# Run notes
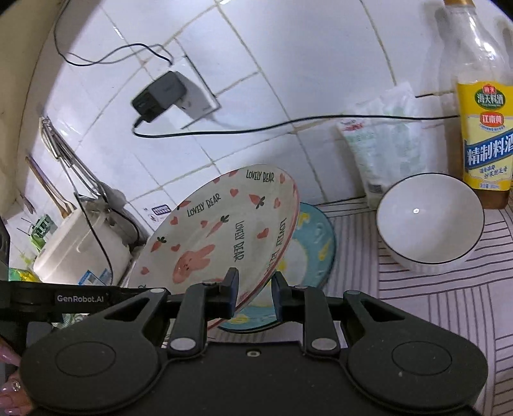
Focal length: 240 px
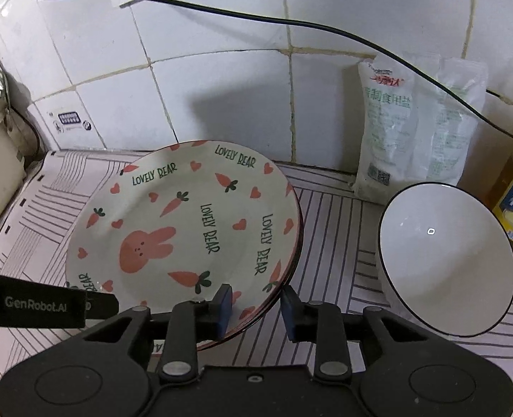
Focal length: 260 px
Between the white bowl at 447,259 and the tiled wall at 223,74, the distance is 0.263 meters.
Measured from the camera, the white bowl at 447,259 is 0.175 meters away.
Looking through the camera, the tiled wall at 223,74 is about 0.237 meters away.
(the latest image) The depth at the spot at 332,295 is 0.192 meters.
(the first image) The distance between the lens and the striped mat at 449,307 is 0.160 meters.
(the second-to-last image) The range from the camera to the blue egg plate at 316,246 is 0.278 meters.
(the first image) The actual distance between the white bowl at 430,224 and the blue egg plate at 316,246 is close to 0.141 meters.
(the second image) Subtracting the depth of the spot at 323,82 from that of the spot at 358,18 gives -0.058 meters.
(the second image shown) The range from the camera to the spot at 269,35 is 0.193 meters.
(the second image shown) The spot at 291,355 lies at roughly 0.168 meters from the camera.
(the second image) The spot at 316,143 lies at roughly 0.269 meters from the camera.
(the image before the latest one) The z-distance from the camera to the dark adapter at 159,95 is 0.243 meters.
